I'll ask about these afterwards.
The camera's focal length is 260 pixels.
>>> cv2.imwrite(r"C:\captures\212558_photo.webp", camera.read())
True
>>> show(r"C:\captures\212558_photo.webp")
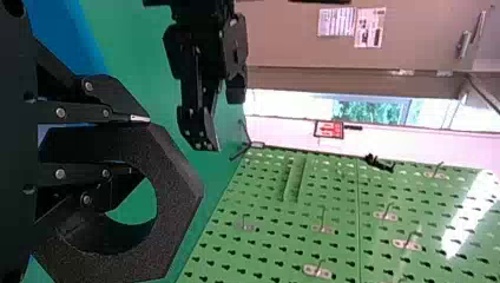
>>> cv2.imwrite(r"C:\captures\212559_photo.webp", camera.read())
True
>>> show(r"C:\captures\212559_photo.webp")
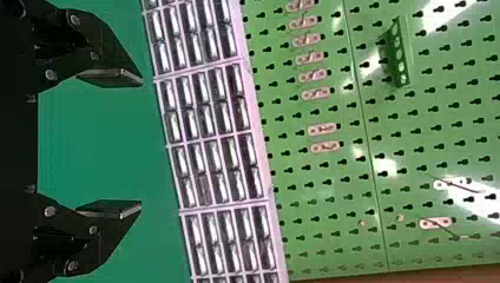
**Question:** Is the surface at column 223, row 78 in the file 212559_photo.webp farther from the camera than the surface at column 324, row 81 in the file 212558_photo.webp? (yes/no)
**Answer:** no

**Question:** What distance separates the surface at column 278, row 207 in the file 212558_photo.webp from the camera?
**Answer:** 0.92 meters

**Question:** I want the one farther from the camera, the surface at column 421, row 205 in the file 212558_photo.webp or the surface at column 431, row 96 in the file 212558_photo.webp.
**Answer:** the surface at column 431, row 96 in the file 212558_photo.webp

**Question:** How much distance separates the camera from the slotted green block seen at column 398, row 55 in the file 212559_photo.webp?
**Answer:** 0.63 meters

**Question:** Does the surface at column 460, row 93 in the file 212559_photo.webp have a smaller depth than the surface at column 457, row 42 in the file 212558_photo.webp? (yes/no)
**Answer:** yes

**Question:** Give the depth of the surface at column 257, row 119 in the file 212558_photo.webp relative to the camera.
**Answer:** 1.78 meters

